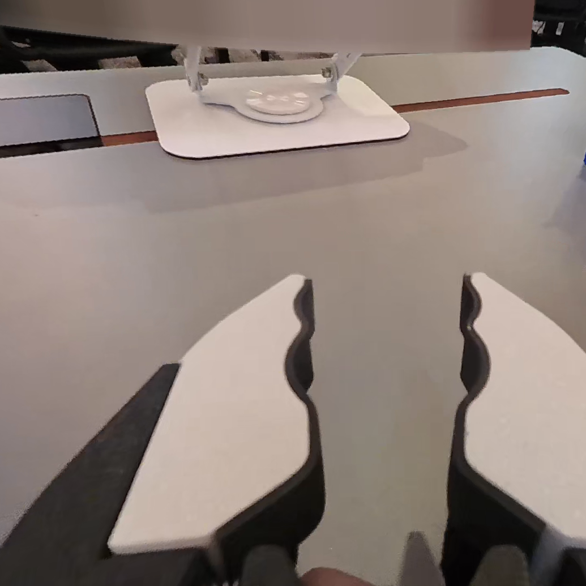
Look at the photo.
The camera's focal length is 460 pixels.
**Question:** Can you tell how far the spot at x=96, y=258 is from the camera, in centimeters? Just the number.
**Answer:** 30.4

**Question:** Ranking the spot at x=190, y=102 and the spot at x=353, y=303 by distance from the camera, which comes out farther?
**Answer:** spot at x=190, y=102

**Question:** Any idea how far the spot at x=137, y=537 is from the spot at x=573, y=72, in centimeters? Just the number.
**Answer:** 76.4

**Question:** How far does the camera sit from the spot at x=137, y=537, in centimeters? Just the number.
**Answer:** 6.6

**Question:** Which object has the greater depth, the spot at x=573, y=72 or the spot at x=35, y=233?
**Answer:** spot at x=573, y=72

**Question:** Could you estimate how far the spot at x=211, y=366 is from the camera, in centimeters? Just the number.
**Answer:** 9.6

